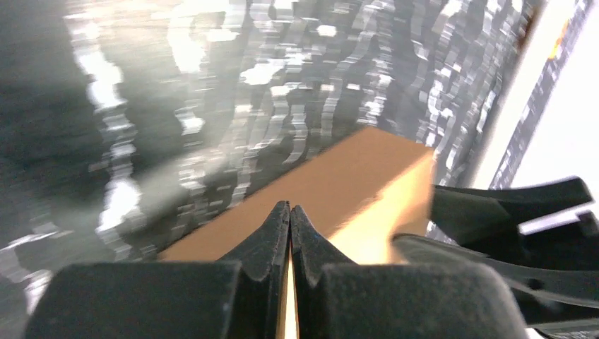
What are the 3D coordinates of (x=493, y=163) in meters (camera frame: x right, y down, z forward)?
(0.279, -0.013, 0.424)

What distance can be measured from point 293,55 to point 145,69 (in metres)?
0.085

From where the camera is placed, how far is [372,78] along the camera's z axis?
0.237 metres

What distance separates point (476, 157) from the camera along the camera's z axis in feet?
1.397

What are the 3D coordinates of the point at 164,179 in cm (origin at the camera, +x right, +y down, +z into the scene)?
(-6.9, 0.4, 16.3)

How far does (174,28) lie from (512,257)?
0.865 ft

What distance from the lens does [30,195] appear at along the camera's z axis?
12.9cm

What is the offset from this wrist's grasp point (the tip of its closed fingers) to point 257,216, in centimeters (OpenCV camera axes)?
(-2.0, 0.9, 4.0)

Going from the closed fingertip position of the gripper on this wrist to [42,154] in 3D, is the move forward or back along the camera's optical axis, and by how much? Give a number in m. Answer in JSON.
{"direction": "back", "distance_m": 0.023}

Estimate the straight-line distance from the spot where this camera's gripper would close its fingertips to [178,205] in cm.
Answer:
6.8

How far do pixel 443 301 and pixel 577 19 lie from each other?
2.275 feet

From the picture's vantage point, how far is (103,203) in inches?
5.85

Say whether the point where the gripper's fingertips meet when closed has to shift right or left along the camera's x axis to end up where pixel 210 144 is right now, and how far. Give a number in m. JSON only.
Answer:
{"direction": "left", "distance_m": 0.045}

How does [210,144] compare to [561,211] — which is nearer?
[210,144]

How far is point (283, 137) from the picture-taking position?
20.4 centimetres

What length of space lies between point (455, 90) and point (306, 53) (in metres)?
0.218

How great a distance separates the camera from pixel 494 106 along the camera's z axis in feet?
1.334

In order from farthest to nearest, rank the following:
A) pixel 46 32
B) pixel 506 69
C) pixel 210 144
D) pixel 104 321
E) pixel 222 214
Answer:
1. pixel 506 69
2. pixel 222 214
3. pixel 210 144
4. pixel 46 32
5. pixel 104 321

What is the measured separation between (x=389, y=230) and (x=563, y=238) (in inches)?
4.87

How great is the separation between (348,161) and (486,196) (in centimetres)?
11.3

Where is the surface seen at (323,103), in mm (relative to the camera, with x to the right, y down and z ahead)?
(20, -48, 214)

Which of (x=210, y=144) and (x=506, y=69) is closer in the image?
(x=210, y=144)

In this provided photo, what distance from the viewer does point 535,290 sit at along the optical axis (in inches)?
6.83

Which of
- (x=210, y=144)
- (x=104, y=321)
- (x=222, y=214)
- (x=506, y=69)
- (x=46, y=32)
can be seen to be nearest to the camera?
(x=104, y=321)

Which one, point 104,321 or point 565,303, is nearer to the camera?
point 104,321

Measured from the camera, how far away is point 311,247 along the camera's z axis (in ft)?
0.290

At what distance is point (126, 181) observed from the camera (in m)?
0.151
